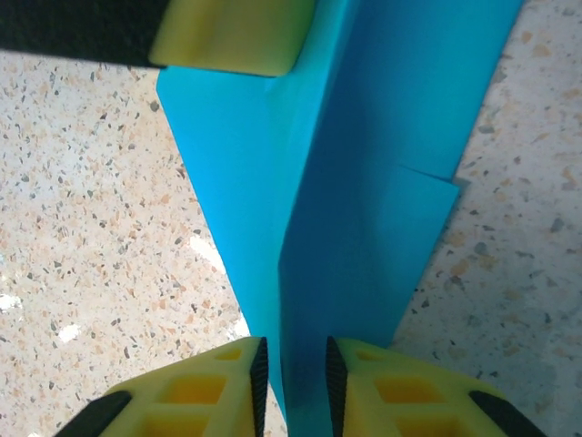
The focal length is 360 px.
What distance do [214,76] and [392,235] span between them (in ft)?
0.228

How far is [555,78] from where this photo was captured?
0.077 m

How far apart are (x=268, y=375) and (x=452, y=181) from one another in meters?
0.069

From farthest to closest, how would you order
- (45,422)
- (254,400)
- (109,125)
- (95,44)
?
(45,422) > (109,125) > (254,400) > (95,44)

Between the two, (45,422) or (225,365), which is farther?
(45,422)

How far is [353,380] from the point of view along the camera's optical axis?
2.61 inches

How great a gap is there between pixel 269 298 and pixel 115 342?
6.8 centimetres

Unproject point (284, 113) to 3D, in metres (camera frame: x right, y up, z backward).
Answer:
(-0.002, 0.029, -0.095)

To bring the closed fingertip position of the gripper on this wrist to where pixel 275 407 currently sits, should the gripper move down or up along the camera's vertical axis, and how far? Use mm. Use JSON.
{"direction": "down", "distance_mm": 21}

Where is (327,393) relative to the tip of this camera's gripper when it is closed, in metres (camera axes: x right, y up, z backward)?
(0.009, -0.014, -0.007)

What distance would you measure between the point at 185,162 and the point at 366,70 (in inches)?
2.41

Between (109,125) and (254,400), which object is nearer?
(254,400)

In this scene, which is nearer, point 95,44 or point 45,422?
point 95,44

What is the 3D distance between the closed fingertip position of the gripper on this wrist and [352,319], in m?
0.017

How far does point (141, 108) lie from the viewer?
119mm

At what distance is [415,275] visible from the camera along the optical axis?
0.089 metres

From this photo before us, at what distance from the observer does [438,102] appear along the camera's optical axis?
0.273ft

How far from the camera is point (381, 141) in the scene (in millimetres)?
87

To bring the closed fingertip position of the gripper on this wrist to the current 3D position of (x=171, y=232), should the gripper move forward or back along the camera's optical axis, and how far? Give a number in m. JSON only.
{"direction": "forward", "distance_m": 0.024}

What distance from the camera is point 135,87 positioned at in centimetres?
11.9

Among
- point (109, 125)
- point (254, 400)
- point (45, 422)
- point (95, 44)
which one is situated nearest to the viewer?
point (95, 44)

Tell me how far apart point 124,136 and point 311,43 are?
0.246ft

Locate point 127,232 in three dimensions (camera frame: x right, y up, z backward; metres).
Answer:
(-0.058, -0.004, -0.124)

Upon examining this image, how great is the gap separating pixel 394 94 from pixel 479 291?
2.02 inches

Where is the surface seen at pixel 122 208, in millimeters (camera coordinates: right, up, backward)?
(-60, 5, -124)

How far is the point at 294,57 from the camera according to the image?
75mm

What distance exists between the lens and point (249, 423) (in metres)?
0.065
